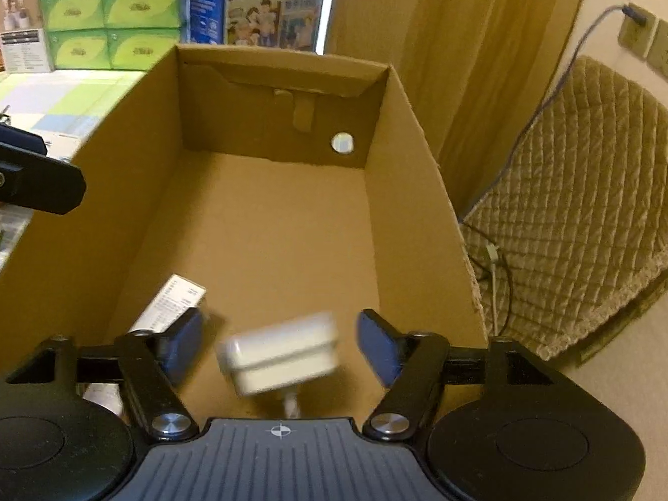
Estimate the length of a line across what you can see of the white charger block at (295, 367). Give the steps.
True size ≈ 4.0 cm
Opposite edges: (233, 384), (338, 357)
Size in the image = sqrt((338 - 233)^2 + (384 - 357)^2) = 108 px
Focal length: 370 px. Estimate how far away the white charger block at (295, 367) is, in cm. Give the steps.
Distance = focal length * true size / size in the image = 370 * 4.0 / 108 = 13.7 cm
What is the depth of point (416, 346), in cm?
9.3
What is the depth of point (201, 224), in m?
0.341
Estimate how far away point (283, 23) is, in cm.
55.4
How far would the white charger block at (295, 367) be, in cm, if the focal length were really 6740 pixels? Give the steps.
Distance = focal length * true size / size in the image = 6740 * 4.0 / 108 = 249.6 cm
